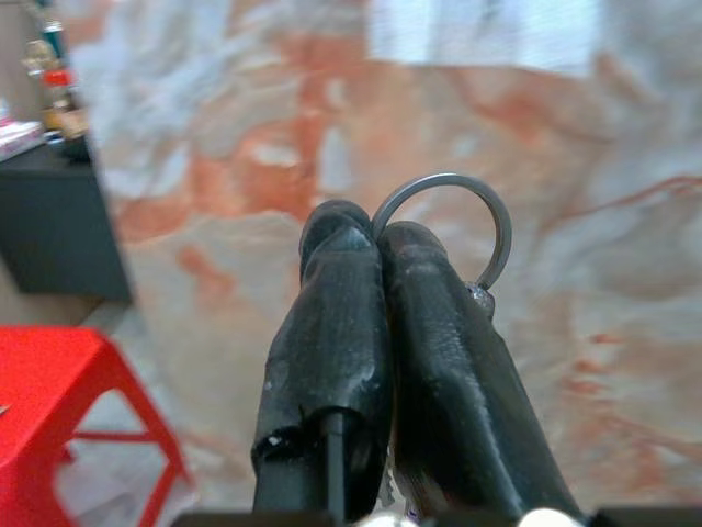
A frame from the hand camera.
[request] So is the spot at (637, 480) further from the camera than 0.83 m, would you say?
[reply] No.
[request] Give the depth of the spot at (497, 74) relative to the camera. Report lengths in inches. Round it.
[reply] The spot at (497, 74) sits about 8 in away.
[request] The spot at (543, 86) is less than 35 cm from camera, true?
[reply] Yes.
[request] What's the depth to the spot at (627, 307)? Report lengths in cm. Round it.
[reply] Around 27 cm.
